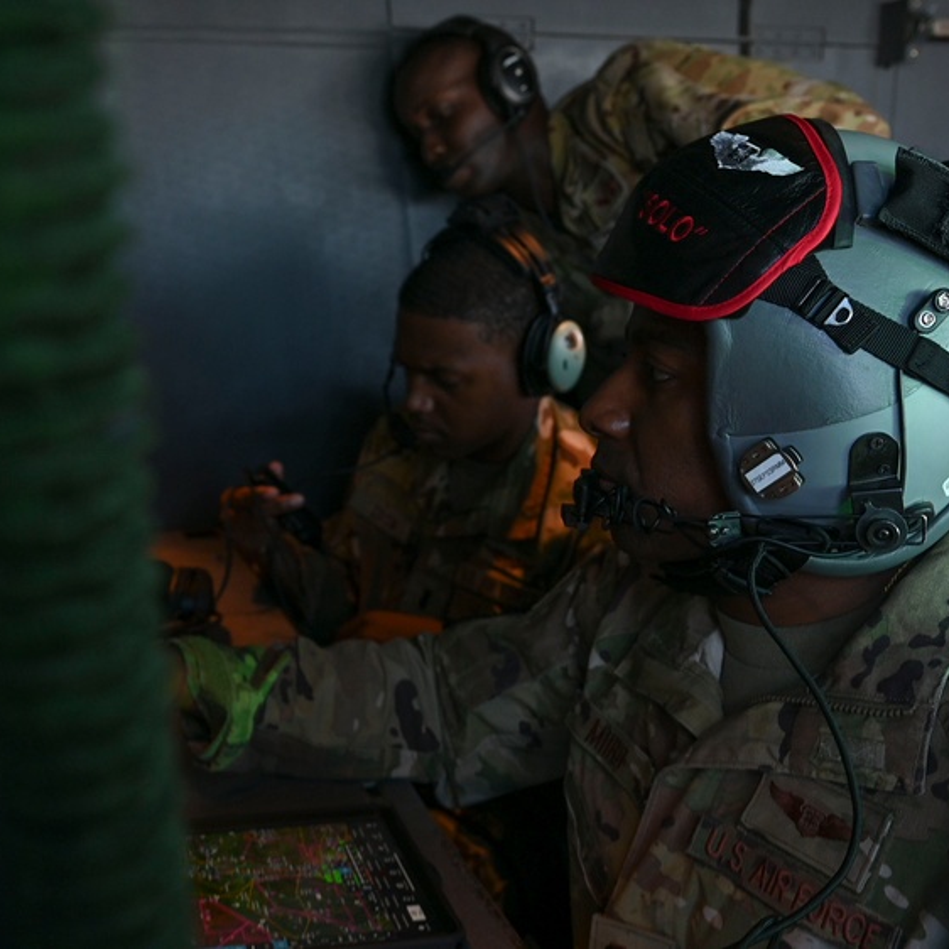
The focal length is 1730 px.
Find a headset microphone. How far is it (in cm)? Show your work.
Position in the image: (715, 532)
Endpoints: (563, 505), (840, 549)
Size in the image = √((840 − 563)² + (549 − 505)²) = 280 px
True size ≈ 18.2 cm
Distance = focal length × true size ÷ size in the image = 1730 × 18.2 ÷ 280 = 112.5 cm
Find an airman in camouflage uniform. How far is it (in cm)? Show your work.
Position in the image: (590, 142)
Endpoints: (421, 159), (880, 115)
Size in the image = √((880 − 421)² + (159 − 115)²) = 461 px
True size ≈ 54.9 cm
Distance = focal length × true size ÷ size in the image = 1730 × 54.9 ÷ 461 = 206.0 cm
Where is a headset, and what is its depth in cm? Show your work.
Position in the image: (534, 265)
Endpoints: (477, 198), (573, 387)
Size in the image = √((573 − 477)² + (387 − 198)²) = 212 px
True size ≈ 21.7 cm
Distance = focal length × true size ÷ size in the image = 1730 × 21.7 ÷ 212 = 177.1 cm
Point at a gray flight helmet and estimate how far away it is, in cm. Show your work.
Position in the image: (802, 347)
Endpoints: (732, 130), (948, 529)
Size in the image = √((948 − 732)² + (529 − 130)²) = 454 px
True size ≈ 28.3 cm
Distance = focal length × true size ÷ size in the image = 1730 × 28.3 ÷ 454 = 107.8 cm
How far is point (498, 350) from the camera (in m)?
1.77
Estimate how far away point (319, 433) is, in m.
2.24
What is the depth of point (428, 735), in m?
1.35
